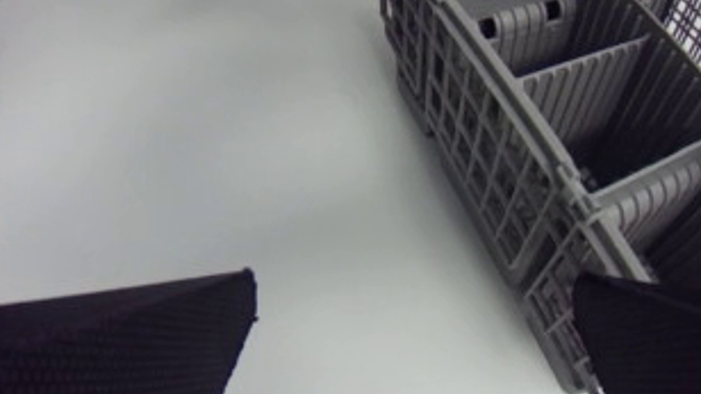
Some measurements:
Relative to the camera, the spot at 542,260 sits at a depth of 18.4 cm.
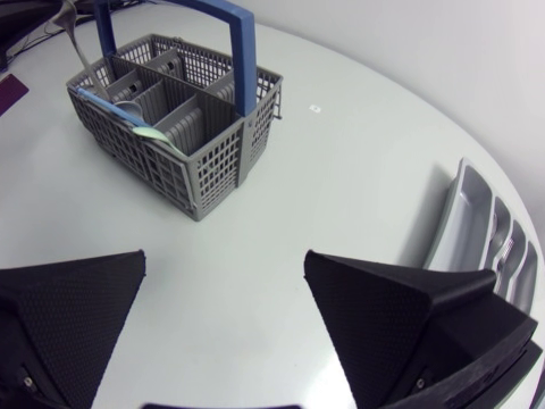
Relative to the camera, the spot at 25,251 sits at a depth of 21.4 cm.
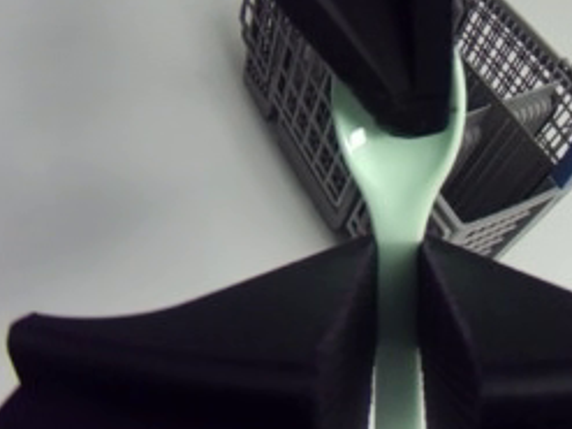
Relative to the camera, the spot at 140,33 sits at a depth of 40.6 cm.
